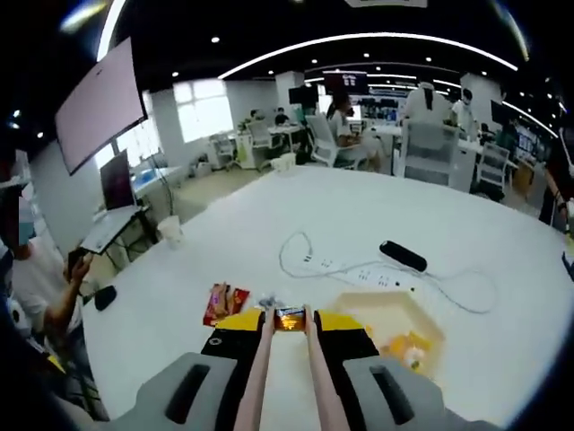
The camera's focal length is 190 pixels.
depth reading for pixel (235, 95) = 177.9 inches
the white power strip @ (357, 270) depth estimate = 14.1 inches
sensor-to-black remote @ (403, 255) distance = 13.7 inches
point-to-point distance the white power strip @ (357, 270)–the black remote @ (403, 255) = 4.3 inches
the small wrapped candy @ (291, 316) vs the paper cup @ (169, 231) farther = the paper cup
depth at pixel (337, 278) = 13.7 inches
camera-nearest of pixel (260, 107) and the cream container @ (387, 314) = the cream container @ (387, 314)
farther target (pixel (352, 75), pixel (398, 166)) = pixel (352, 75)
